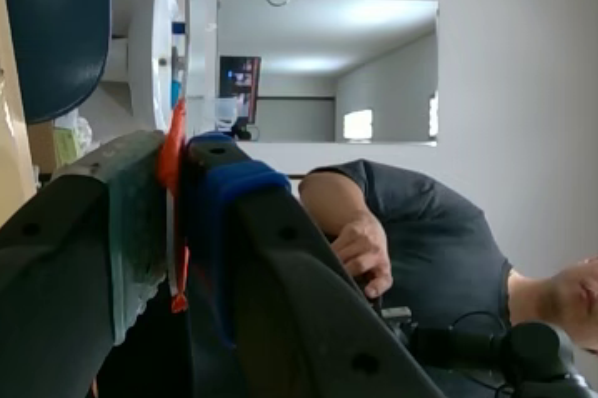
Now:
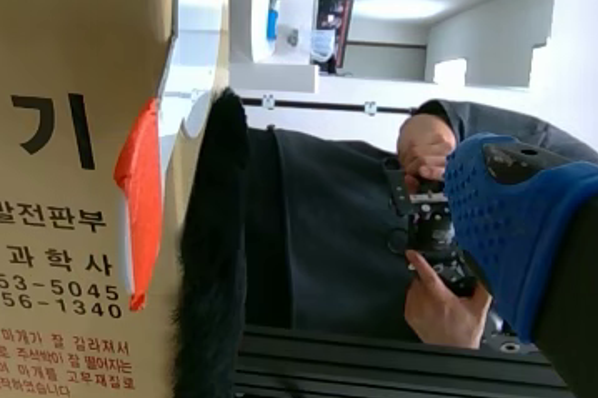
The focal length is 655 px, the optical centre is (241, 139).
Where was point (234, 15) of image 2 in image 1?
[136, 90]
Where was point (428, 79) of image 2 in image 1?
[338, 132]
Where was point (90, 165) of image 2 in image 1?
out of view
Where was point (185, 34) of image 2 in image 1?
out of view
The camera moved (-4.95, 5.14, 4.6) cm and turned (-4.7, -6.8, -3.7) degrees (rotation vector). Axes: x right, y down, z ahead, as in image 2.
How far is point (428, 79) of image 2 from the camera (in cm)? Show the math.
Same point in image 1: (338, 132)
Lens distortion: small
With the camera's turn undone = (338, 132) rotated by (4.7, 6.8, 3.7) degrees = (422, 86)
Parallax in y = 86 − 79 = 7 px, too small to triangulate
Depth ≈ 276.4 cm
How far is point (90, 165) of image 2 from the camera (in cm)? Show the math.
Same point in image 1: out of view, so can't triangulate
Depth ≈ 14.1 cm
